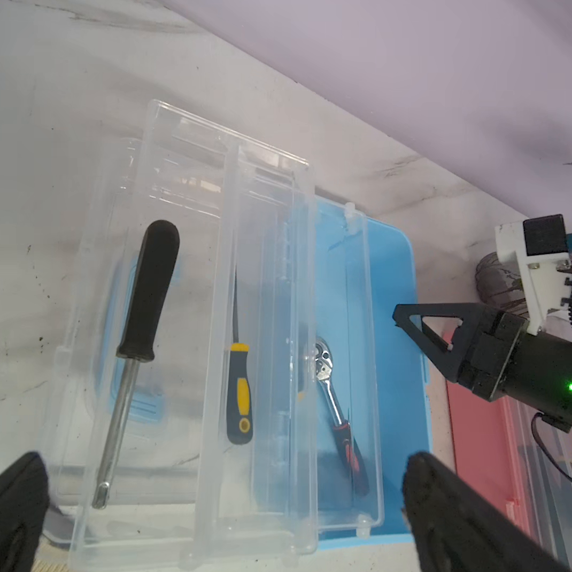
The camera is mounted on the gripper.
The remaining forward travel before the fingers are even with the dark tool handle at column 348, row 450 is 18.8 centimeters.
From the hand's current position, the dark tool handle at column 348, row 450 is to the right.
